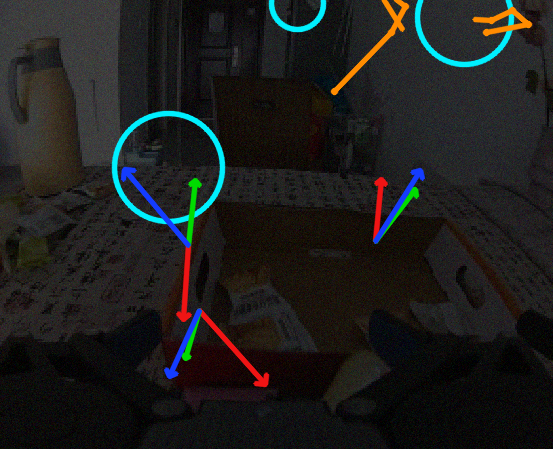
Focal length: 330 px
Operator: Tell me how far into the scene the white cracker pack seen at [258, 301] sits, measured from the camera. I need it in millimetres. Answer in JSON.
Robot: {"answer_mm": 314}
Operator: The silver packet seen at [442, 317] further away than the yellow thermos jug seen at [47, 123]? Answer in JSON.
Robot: {"answer": false}
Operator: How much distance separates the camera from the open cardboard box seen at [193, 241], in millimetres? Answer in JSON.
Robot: {"answer_mm": 312}
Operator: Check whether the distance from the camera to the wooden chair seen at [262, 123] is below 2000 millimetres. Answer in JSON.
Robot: {"answer": true}
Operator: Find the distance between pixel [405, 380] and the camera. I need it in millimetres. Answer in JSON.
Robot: {"answer_mm": 67}
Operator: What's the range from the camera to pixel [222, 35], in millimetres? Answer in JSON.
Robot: {"answer_mm": 4018}
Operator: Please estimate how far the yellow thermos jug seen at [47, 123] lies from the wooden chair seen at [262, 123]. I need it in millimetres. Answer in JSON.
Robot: {"answer_mm": 820}
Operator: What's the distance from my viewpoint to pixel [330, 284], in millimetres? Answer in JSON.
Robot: {"answer_mm": 383}
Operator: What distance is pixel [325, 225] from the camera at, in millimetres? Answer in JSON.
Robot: {"answer_mm": 417}
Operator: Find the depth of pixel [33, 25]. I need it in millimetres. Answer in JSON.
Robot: {"answer_mm": 1843}
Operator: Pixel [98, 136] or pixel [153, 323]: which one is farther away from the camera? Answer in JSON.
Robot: {"answer": "pixel [98, 136]"}
